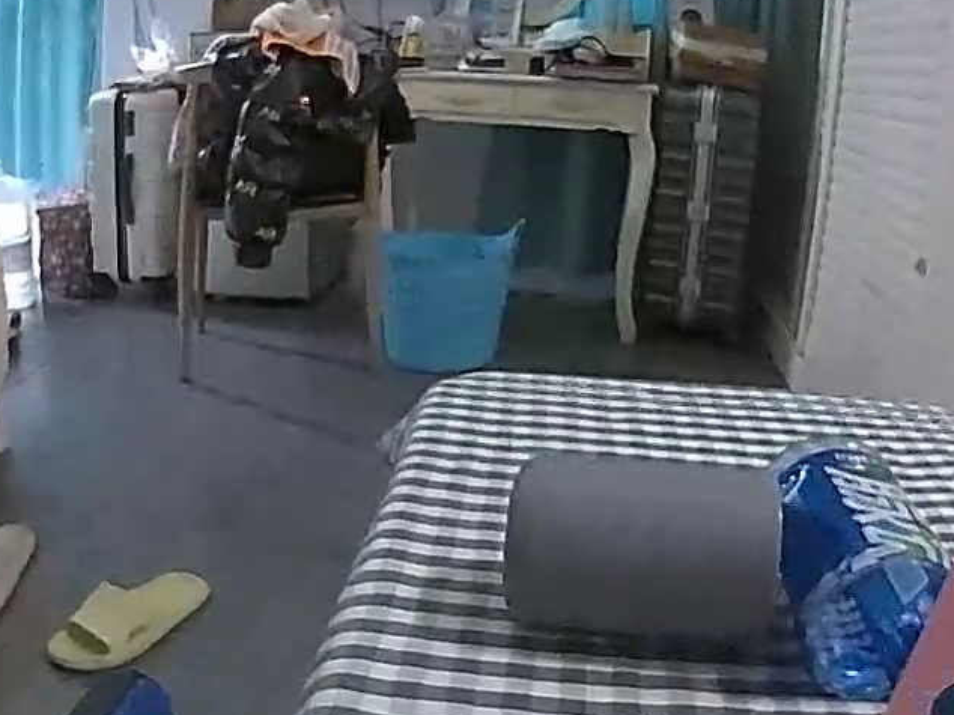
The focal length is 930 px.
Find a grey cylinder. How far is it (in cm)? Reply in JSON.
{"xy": [626, 545], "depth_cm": 34.1}
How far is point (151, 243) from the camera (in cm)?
260.6
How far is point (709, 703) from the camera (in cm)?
33.2
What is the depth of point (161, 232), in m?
2.582
